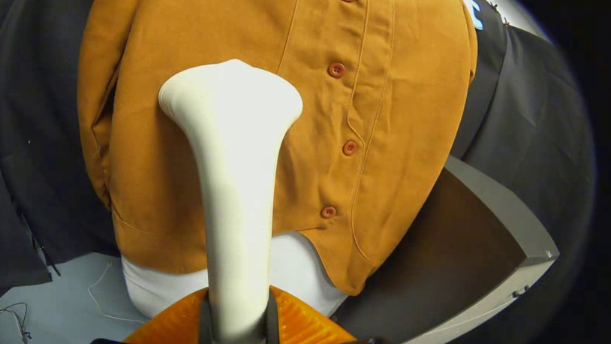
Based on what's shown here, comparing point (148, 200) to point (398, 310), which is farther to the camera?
point (398, 310)

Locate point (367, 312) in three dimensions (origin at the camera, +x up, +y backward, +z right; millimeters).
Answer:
(-222, -290, 103)

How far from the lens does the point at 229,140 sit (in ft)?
0.41

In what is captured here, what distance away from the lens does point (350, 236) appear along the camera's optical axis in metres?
0.26

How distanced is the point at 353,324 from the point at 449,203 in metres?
0.24

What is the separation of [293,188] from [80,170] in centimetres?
73.2

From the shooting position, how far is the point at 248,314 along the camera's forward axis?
0.10 meters

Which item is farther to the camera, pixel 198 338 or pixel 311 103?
pixel 311 103

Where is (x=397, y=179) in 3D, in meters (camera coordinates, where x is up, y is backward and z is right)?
(-0.008, -0.247, 0.098)

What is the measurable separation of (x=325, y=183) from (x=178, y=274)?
0.625ft

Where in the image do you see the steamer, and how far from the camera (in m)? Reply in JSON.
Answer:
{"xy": [236, 192], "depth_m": 0.118}

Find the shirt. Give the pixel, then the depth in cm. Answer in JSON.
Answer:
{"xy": [206, 18], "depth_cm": 14.6}

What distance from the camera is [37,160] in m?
0.43

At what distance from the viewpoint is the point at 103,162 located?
193 mm

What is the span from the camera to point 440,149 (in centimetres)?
24.1

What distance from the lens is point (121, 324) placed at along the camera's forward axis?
27.02 inches

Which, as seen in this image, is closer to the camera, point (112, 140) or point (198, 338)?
point (198, 338)

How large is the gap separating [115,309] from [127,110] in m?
1.25

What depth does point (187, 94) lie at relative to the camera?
0.13 metres
